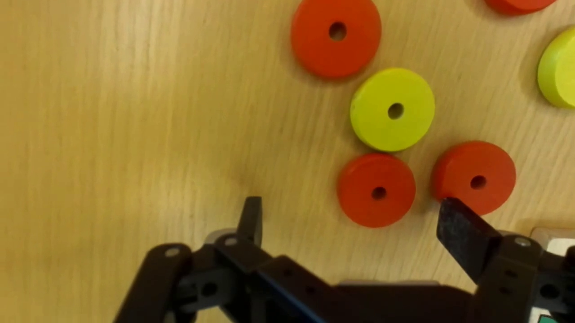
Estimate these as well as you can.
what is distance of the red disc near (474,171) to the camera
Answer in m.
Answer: 0.154m
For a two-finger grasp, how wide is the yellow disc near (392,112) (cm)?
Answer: 3.6cm
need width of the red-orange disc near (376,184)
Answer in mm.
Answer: 37mm
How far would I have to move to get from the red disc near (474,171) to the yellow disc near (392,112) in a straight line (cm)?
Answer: 4.8cm
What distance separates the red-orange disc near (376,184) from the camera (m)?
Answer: 0.154m
